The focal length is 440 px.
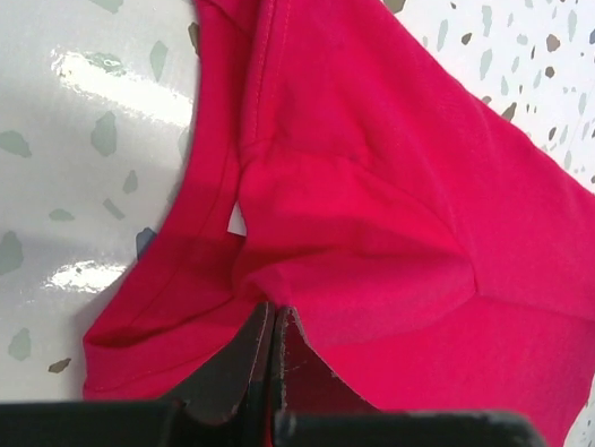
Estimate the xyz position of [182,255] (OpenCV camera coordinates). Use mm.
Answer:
(-52, 14, 198)

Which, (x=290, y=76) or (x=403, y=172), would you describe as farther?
(x=403, y=172)

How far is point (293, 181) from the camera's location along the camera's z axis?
21.6 centimetres

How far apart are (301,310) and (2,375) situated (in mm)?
124

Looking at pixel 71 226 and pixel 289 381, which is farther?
pixel 71 226

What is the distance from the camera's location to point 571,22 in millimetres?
343

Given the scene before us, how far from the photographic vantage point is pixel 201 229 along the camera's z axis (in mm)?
200

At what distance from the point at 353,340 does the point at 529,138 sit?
0.211 meters

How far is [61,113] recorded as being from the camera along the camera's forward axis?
162 mm

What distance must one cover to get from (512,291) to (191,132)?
320 millimetres

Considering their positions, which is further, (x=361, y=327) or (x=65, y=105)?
(x=361, y=327)

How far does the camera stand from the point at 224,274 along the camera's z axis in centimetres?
21.4

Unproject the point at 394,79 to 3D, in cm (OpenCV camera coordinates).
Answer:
(5.1, -7.6, 23.4)

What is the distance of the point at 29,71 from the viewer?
153 millimetres

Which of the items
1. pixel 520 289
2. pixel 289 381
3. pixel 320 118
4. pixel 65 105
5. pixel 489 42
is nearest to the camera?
pixel 289 381

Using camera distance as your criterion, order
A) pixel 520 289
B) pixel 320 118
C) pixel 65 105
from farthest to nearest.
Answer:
1. pixel 520 289
2. pixel 320 118
3. pixel 65 105

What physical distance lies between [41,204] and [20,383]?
74mm

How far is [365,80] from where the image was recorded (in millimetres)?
222

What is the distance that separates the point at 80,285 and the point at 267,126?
0.347ft

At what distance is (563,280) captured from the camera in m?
0.440

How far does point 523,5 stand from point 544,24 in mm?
33

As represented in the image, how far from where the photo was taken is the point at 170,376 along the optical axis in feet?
0.683

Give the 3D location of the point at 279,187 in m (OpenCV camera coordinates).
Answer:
(-0.008, -0.017, 0.212)
